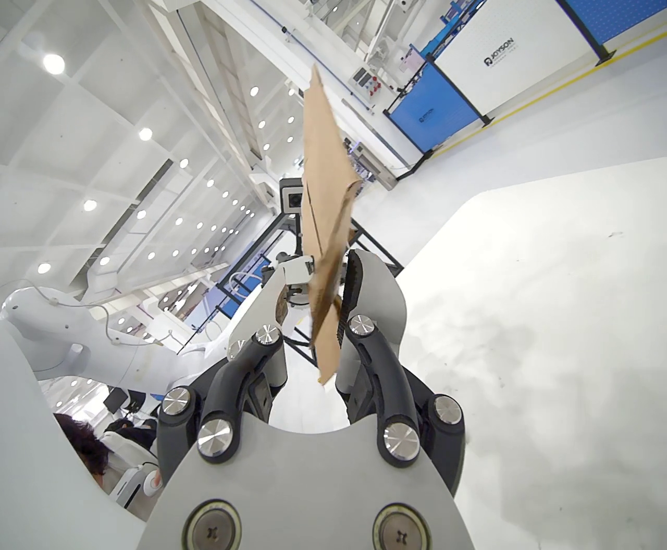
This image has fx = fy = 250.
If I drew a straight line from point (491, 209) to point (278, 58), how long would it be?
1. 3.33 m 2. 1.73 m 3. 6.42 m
1
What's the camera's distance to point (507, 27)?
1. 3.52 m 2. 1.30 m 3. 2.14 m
3
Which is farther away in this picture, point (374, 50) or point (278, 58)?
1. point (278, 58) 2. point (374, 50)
2
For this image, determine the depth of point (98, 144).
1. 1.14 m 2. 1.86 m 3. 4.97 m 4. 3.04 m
4
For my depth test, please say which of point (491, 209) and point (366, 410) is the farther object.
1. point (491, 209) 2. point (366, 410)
1
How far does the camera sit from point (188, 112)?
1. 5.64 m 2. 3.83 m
2
